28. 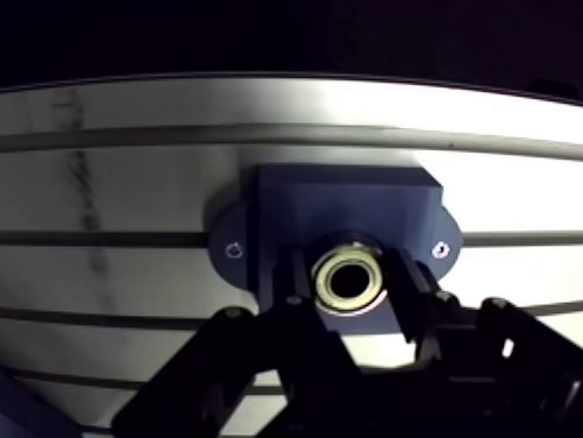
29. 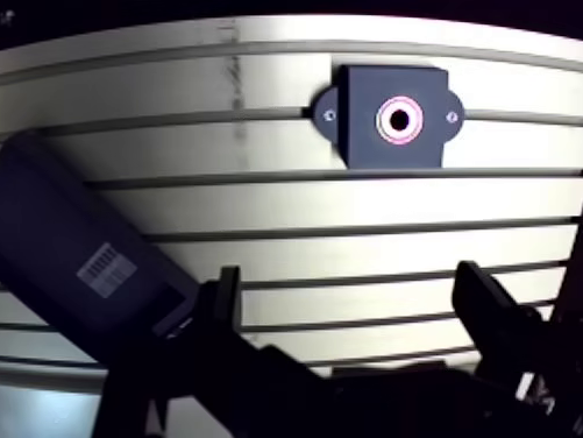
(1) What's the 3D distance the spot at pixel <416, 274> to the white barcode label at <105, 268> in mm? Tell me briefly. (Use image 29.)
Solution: About 280 millimetres.
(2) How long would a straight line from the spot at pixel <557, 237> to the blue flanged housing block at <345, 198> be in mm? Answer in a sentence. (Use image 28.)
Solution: That's roughly 143 millimetres.
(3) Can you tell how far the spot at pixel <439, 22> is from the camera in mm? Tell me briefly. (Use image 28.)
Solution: Roughly 172 millimetres from the viewpoint.
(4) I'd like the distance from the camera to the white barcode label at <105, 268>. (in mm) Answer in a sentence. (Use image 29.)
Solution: It's 365 millimetres away.
